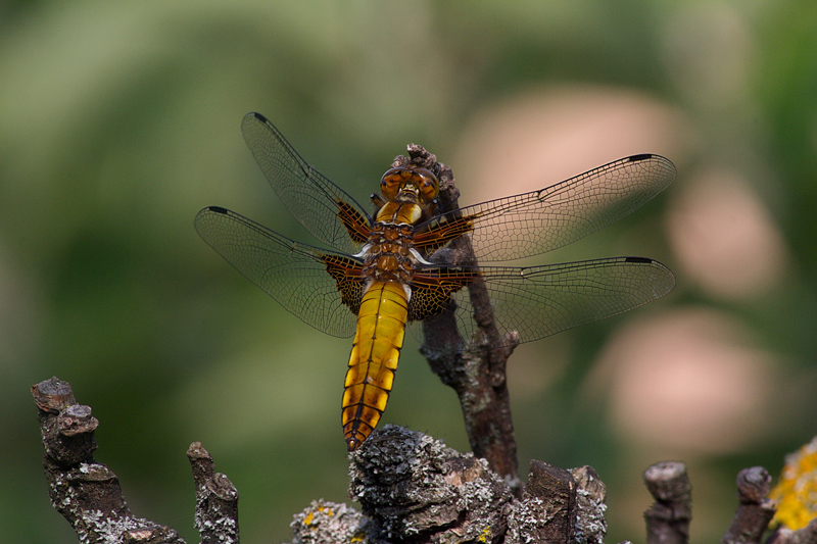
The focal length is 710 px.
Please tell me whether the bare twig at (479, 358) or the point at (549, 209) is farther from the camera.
the point at (549, 209)
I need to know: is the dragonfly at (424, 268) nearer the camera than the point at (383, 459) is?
no
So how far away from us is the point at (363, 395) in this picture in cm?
about 9.1 cm
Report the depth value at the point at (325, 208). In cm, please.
about 11.9 cm
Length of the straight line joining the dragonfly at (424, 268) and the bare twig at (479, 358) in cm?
about 1.8 cm
